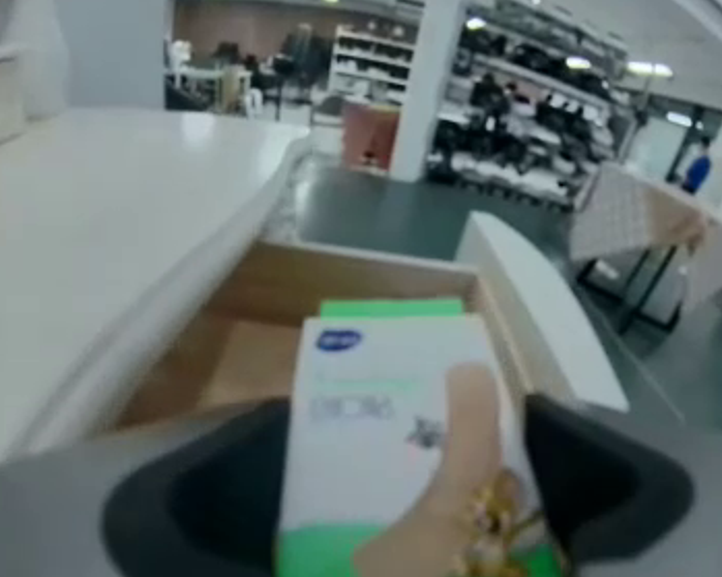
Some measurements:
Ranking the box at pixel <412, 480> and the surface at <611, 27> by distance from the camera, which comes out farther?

The more distant is the surface at <611, 27>.

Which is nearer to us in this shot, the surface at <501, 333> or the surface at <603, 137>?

I'd say the surface at <501, 333>.

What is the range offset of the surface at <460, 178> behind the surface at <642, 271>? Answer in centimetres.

The surface at <460, 178> is 80 centimetres farther back.

